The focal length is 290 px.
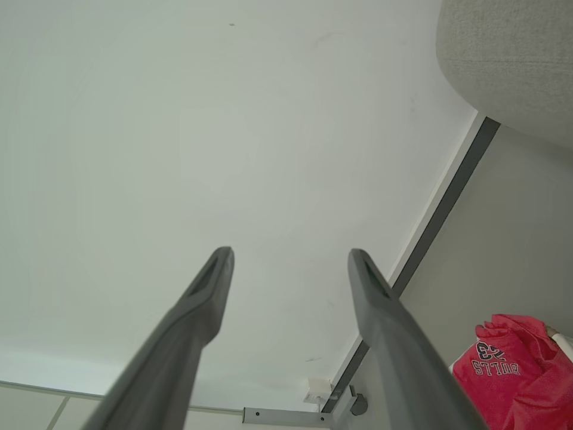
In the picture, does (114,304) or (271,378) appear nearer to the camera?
(114,304)

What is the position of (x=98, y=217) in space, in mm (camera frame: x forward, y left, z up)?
(701, 448, -6)

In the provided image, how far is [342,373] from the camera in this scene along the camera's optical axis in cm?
98.5

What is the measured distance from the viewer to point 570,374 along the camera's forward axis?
12.24 inches

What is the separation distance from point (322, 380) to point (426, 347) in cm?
112.0

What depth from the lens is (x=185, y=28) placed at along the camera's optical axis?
541 mm

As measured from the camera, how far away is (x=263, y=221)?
2.369 ft

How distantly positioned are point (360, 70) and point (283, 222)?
36.4 cm

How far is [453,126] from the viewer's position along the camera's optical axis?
2.078ft

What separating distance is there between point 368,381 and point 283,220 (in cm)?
62.7

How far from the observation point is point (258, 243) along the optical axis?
751mm

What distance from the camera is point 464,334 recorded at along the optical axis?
0.599m

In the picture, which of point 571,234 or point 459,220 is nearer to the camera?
point 571,234

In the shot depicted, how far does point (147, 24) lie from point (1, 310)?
89.7 cm

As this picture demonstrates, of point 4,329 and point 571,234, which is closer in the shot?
point 571,234

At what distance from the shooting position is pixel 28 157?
628 millimetres

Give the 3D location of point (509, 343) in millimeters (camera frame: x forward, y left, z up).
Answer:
(348, -288, -165)

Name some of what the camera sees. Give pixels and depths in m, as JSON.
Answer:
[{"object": "clothing", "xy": [515, 377], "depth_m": 0.366}]
